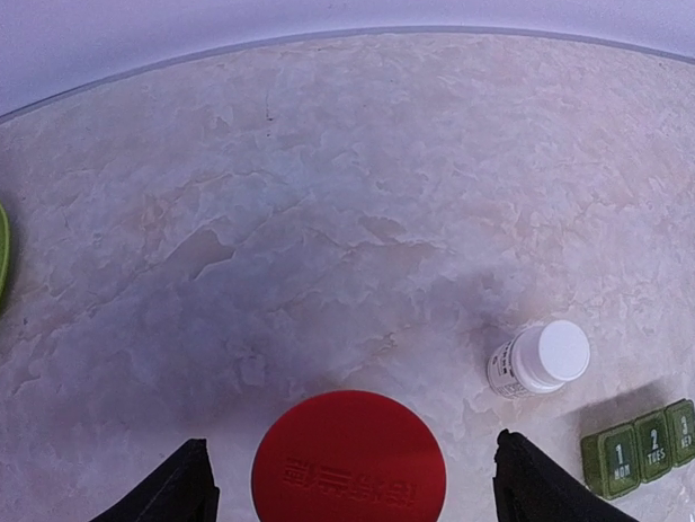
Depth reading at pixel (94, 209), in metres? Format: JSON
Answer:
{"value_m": 0.238}
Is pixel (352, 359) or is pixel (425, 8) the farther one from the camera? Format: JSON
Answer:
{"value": "pixel (425, 8)"}
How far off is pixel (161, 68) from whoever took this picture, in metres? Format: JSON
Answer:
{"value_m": 0.297}
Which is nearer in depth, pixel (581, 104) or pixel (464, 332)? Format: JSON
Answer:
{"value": "pixel (464, 332)"}
